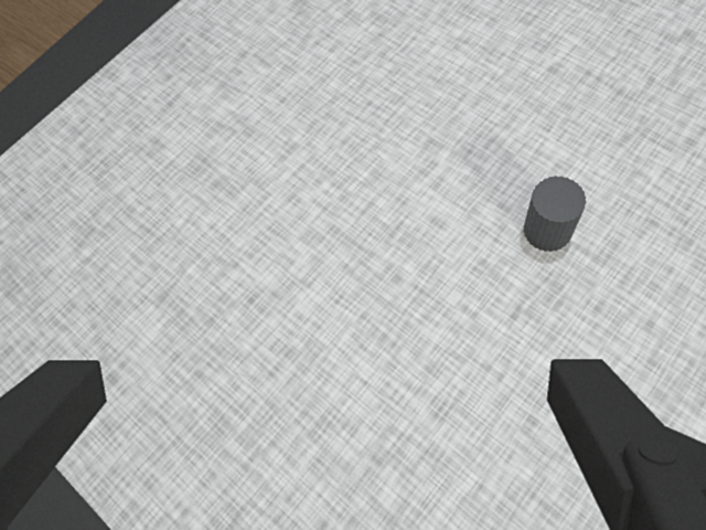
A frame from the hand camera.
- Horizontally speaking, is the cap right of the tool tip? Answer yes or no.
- yes
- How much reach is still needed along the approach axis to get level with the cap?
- 14.6 cm
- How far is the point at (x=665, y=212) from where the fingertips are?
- 22.4 cm
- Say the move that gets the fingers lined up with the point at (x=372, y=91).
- right 0.6 cm; up 3.9 cm
